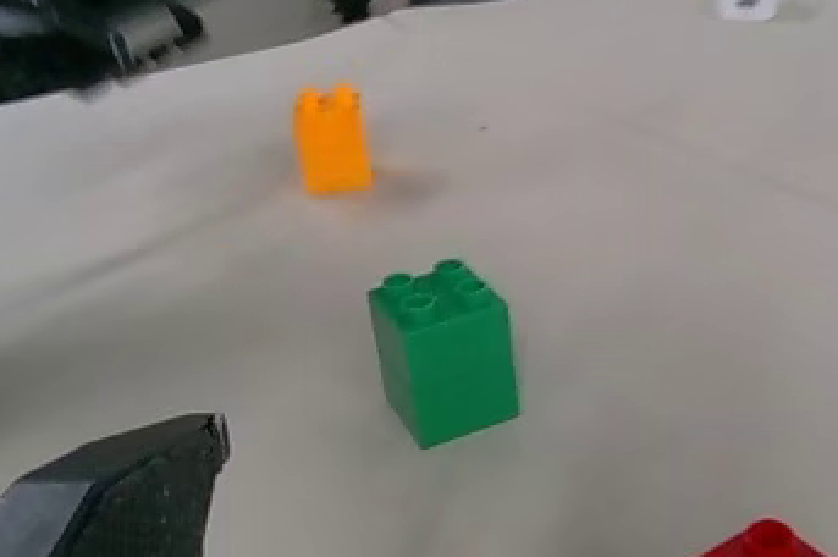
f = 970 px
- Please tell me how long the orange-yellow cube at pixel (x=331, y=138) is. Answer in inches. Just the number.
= 1.9
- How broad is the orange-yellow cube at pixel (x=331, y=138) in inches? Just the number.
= 1.2
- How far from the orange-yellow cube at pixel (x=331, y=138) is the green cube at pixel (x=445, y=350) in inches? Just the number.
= 8.2
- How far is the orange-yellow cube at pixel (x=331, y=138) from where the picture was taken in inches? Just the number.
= 17.1
